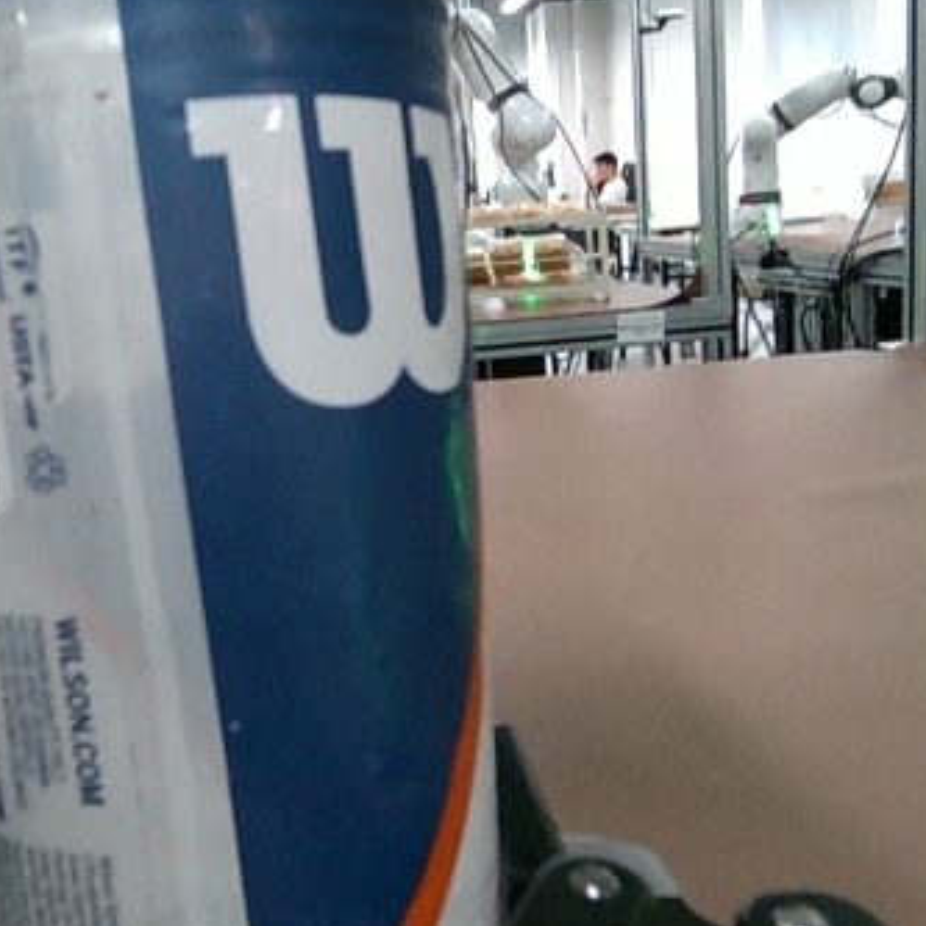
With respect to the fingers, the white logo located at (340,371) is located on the right.
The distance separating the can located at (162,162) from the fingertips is 4.2 in.
